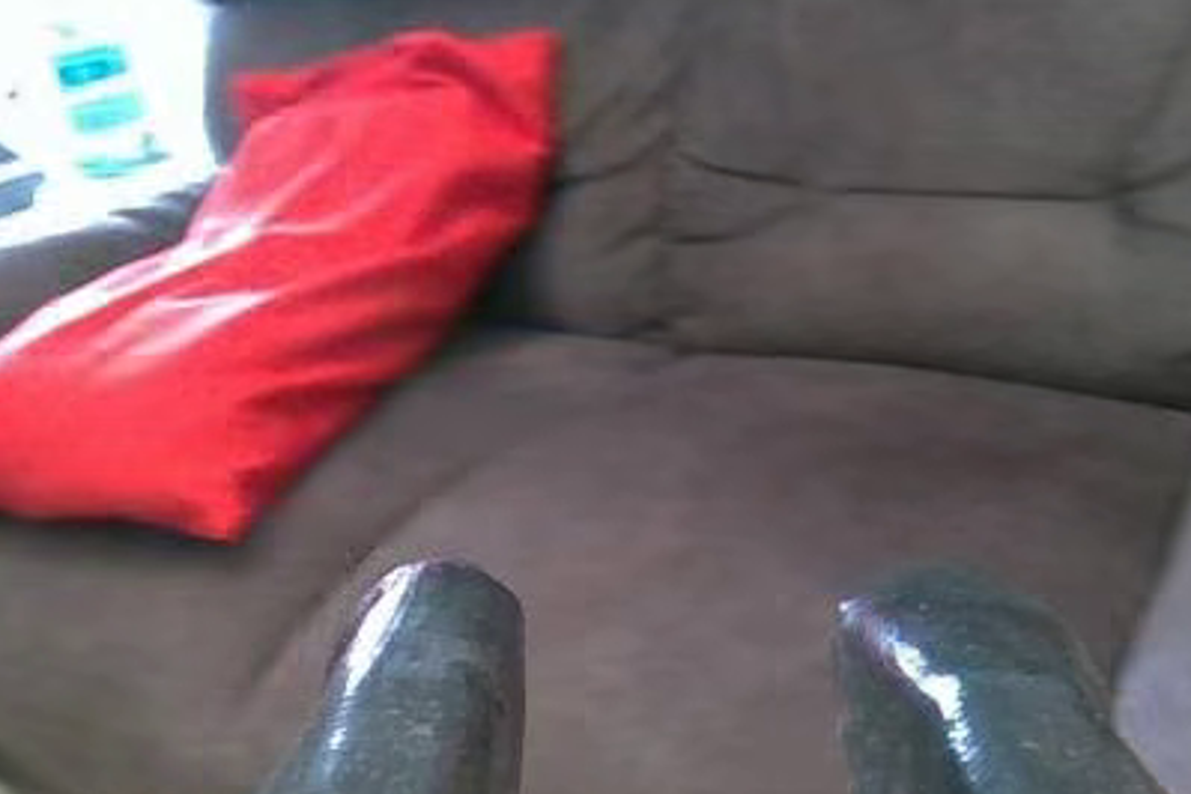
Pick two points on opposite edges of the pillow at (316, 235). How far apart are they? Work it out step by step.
True size ≈ 54.5 cm
Endpoints: (42, 517), (510, 36)
Size in pixels = √((510 − 42)² + (517 − 36)²) = 671 px
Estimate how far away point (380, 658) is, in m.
0.08
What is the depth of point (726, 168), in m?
0.94
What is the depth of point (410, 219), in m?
0.96
